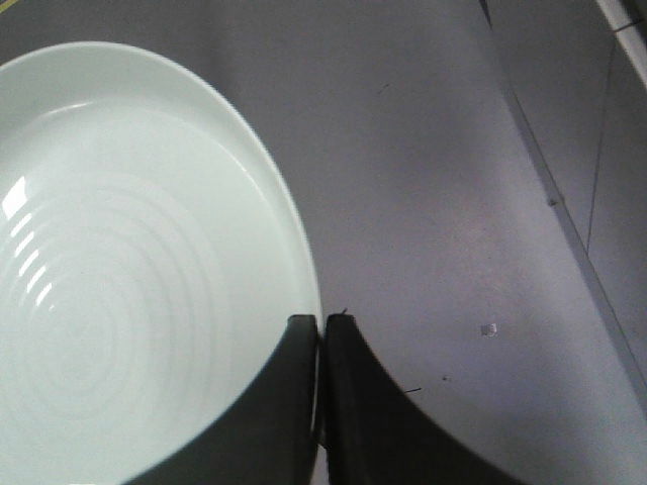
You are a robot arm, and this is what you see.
Measured from the camera, the spot at pixel (315, 426) is 10.5cm away.
In camera coordinates, the spot at pixel (34, 329) has a depth of 16.5cm.
From the viewpoint of this photo, the spot at pixel (504, 325) is 113.1cm away.
The spot at pixel (381, 434) is at a depth of 7.0cm.
Relative to the camera, the spot at pixel (387, 336) sits at a depth of 130.5cm.
